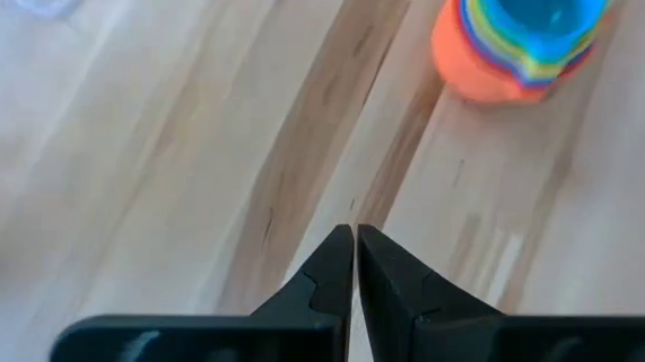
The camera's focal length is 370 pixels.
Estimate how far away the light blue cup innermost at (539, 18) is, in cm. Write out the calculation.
Real size ~ 5.5 cm
Edge pixels: (488, 18), (600, 18)
Apparent size = 600 - 488 = 112 px
Distance from the camera = focal length * real size / apparent size = 370 * 5.5 / 112 = 18.2 cm
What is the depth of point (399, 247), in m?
0.09
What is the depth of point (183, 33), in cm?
25.0
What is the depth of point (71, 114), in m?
0.24
